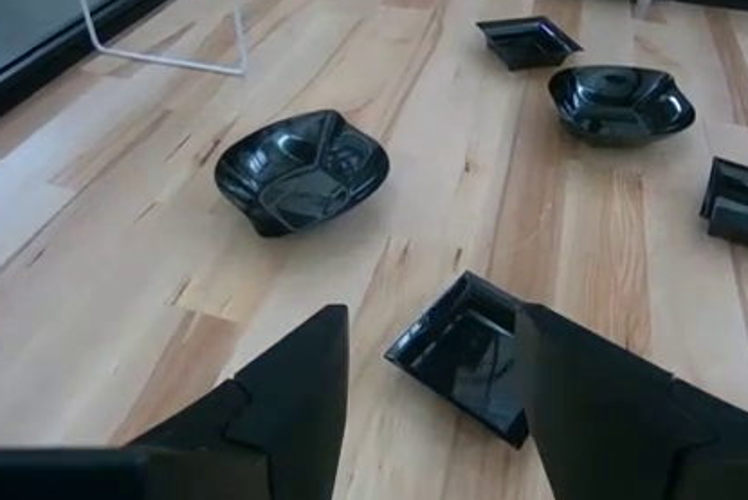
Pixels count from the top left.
Question: Moving the black square dish @ <529, 40> so it sits at the angular black plate @ <453, 351>: farther from the camera, or closer to the camera? Answer in JSON.
Answer: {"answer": "closer"}

Question: Is the width of the black square dish @ <529, 40> smaller than 0.15 m? Answer in JSON.
Answer: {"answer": true}

Question: To put the angular black plate @ <453, 351> at the black square dish @ <529, 40>, which way in the frame must it move? Answer with up or down. Answer in JSON.
Answer: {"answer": "up"}

